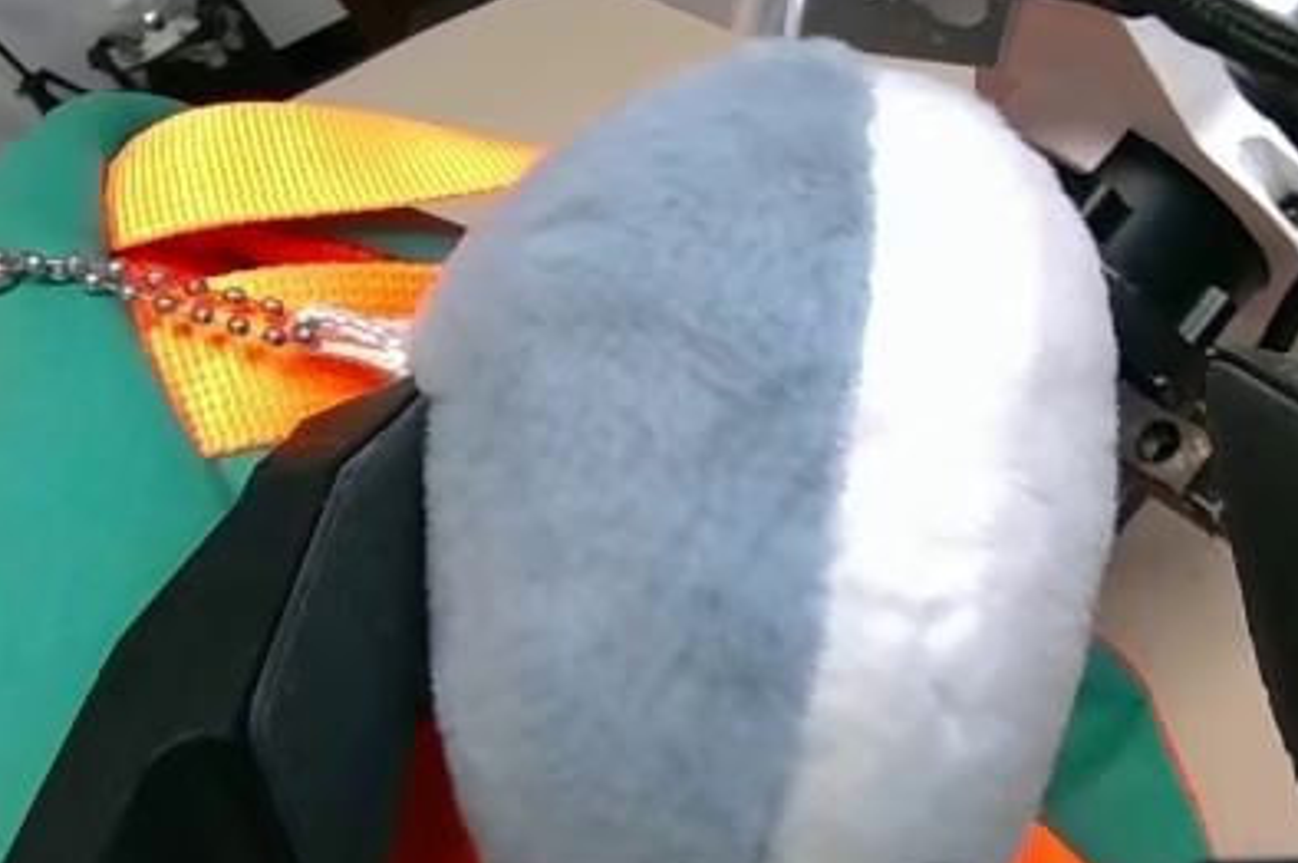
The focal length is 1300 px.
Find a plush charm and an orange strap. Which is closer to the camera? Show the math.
Plush charm: at (765, 367), depth ≈ 10.0 cm
Orange strap: at (222, 169), depth ≈ 16.3 cm
Compare the depths: 10.0 < 16.3
Closer: plush charm
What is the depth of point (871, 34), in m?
0.16
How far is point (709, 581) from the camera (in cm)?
9.6
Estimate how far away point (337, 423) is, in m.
0.11
